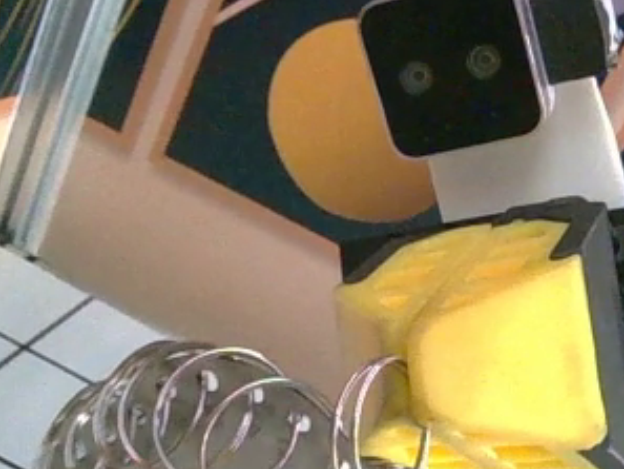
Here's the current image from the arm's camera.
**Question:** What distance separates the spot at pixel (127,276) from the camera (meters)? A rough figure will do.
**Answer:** 0.81 m

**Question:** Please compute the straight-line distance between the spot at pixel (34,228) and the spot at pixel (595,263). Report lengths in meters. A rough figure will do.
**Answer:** 0.72 m

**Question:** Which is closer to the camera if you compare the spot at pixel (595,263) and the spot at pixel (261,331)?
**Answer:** The spot at pixel (595,263)

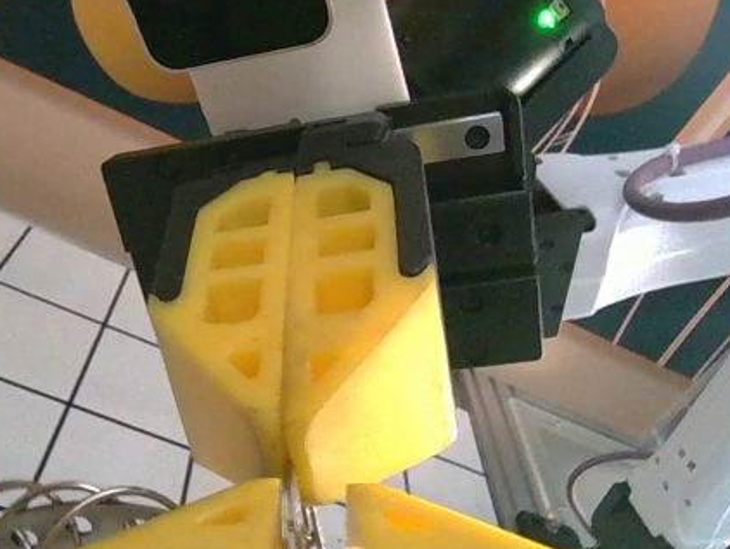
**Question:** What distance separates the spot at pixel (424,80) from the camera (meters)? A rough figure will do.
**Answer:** 0.22 m

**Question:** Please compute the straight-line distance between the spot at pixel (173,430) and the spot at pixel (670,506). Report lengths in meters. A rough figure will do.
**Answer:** 0.37 m

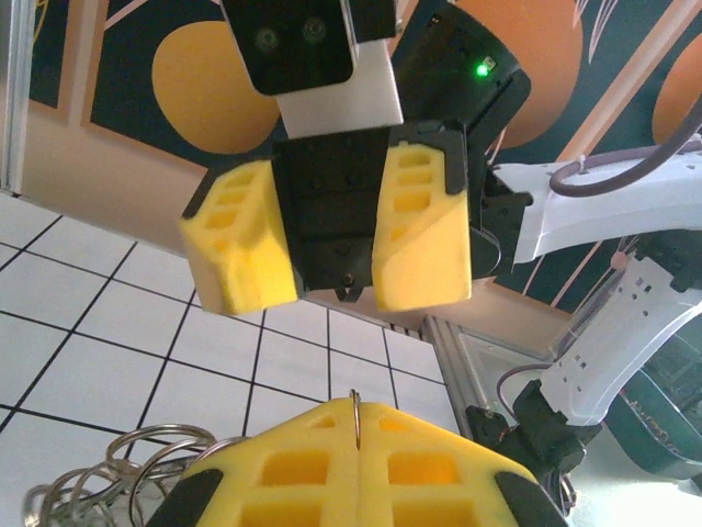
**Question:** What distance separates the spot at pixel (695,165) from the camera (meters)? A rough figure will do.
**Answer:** 0.31 m

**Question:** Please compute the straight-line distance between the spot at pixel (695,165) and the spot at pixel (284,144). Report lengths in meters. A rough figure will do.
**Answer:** 0.31 m

